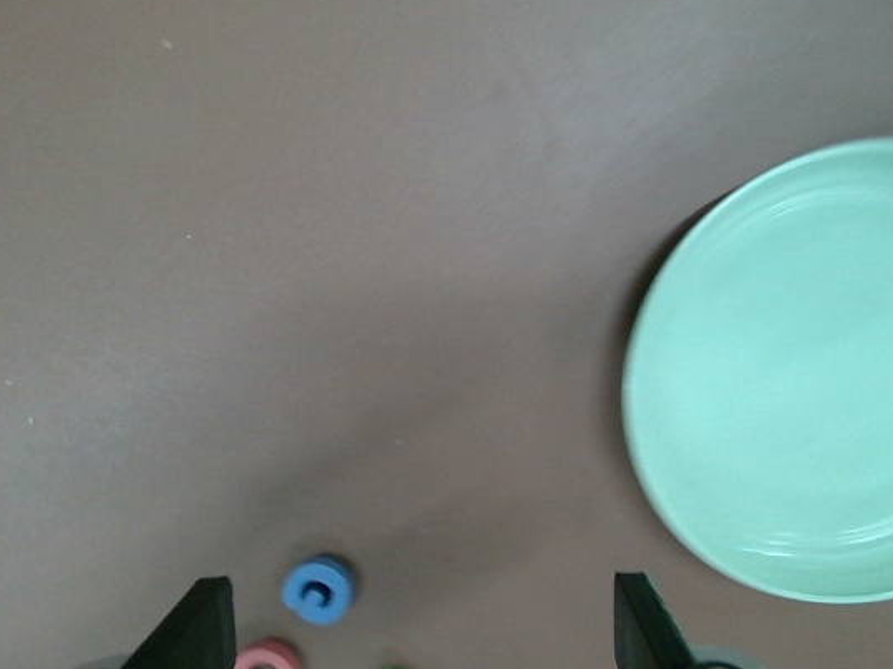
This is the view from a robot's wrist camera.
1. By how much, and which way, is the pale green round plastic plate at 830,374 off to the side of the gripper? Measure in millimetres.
Right: 177 mm.
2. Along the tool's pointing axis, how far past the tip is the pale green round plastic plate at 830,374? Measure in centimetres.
13.0 cm.
